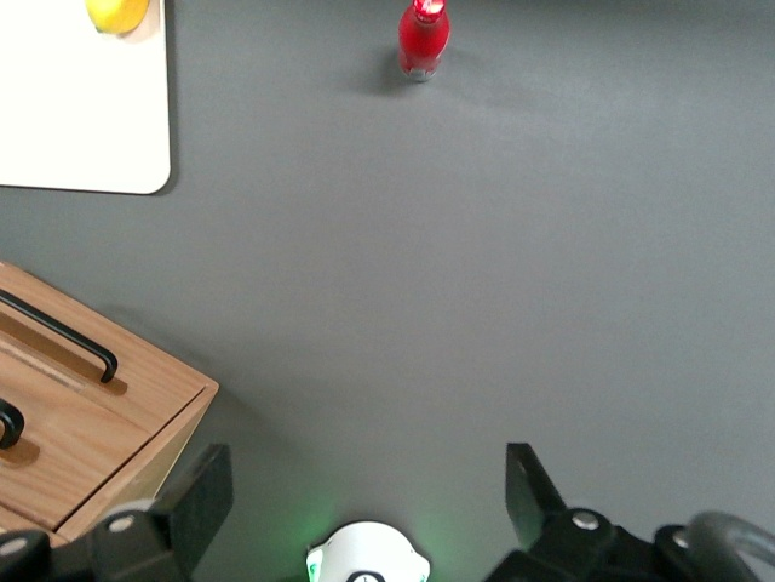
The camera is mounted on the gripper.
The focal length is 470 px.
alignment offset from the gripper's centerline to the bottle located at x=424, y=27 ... right: 37mm, up: 258mm
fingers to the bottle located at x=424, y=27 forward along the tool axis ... 303mm
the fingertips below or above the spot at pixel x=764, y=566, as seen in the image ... above
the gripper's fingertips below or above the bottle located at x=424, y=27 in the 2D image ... below
